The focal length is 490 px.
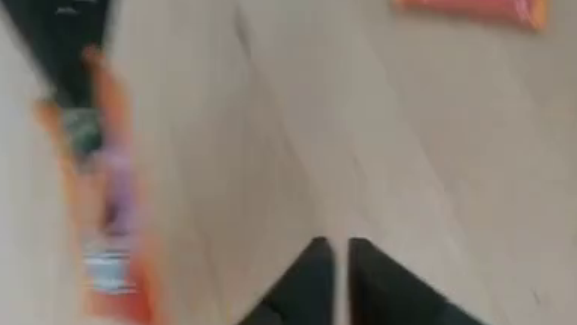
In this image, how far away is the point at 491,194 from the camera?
0.181m

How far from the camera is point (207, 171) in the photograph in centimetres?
20.2

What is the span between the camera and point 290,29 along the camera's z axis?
222mm

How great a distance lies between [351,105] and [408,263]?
2.70 inches

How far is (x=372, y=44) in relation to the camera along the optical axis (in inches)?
8.38

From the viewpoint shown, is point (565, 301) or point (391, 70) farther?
point (391, 70)

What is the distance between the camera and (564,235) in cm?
17.2

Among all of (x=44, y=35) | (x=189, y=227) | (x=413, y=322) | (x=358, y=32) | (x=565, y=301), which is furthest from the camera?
(x=358, y=32)

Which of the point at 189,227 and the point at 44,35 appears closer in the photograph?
the point at 44,35

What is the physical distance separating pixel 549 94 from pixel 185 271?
158 millimetres

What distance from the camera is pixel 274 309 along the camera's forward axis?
7.1cm

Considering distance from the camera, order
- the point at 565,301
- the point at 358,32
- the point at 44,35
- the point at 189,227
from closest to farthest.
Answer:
1. the point at 44,35
2. the point at 565,301
3. the point at 189,227
4. the point at 358,32

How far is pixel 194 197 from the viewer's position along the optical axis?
0.653ft

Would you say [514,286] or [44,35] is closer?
[44,35]

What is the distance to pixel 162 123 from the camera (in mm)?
214

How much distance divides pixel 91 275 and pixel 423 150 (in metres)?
0.139

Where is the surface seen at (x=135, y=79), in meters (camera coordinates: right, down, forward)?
(-0.069, -0.037, 0.225)

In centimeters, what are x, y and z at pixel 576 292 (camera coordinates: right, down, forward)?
(9.9, 4.5, 16.4)

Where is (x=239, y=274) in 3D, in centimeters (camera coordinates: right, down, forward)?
(-1.8, 4.2, 18.4)

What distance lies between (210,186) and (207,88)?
4.6 cm

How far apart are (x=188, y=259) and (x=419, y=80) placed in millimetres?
118

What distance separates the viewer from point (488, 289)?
0.169m

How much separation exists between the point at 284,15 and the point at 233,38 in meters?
0.025
